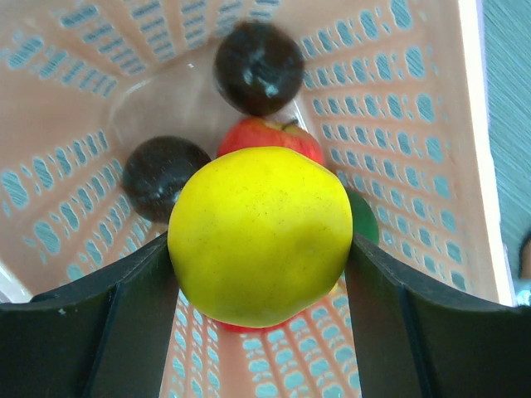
### If you nudge a selection box from the red fruit @ [253, 132] to the green fruit @ [366, 223] on this image using arrow keys, do you press right or left?
Right

### If the green fruit @ [366, 223] were put where the yellow fruit @ [260, 225] is and the yellow fruit @ [260, 225] where the green fruit @ [366, 223] is, would the yellow fruit @ [260, 225] be moving toward the camera?
No

### Suppose you skip the green fruit @ [366, 223] except when it is nearer the camera than the yellow fruit @ [260, 225]. Do you skip the green fruit @ [366, 223]?
Yes

### If some code reports x(the red fruit @ [253, 132]) < x(the green fruit @ [366, 223]) for this photo, which way across the image, right or left, does its x-axis run?
Right

